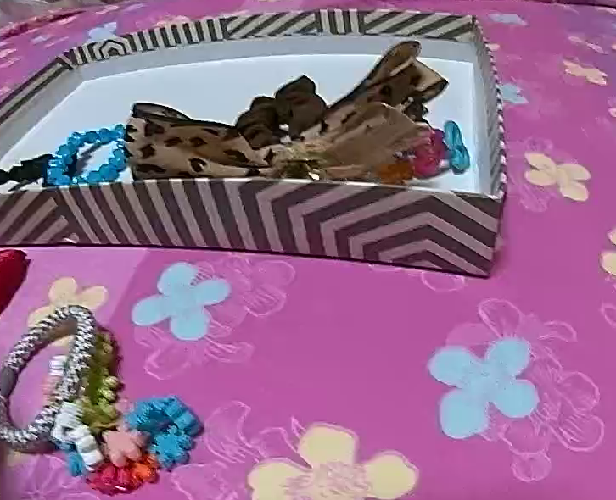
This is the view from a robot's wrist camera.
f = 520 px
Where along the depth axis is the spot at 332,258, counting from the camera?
I'd say 20.6 centimetres.
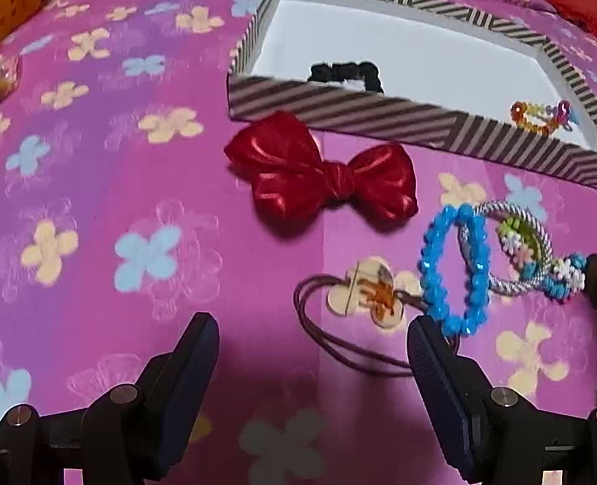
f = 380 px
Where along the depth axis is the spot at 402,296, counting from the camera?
I'd say 17.9 centimetres.
